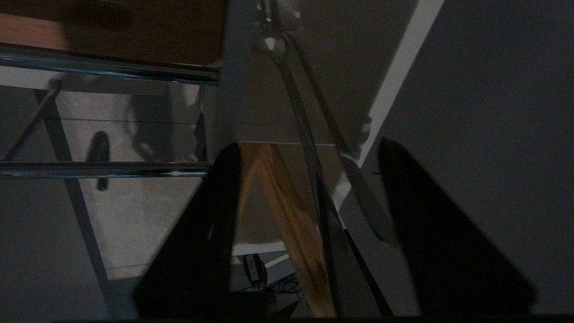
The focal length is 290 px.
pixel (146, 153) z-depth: 83.6 centimeters
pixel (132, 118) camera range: 75.9 centimeters
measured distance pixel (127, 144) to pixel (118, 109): 11.0 centimeters
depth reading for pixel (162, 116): 77.8 centimeters
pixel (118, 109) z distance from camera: 73.4 centimeters
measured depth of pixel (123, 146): 80.1 centimeters
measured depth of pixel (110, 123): 75.0 centimeters
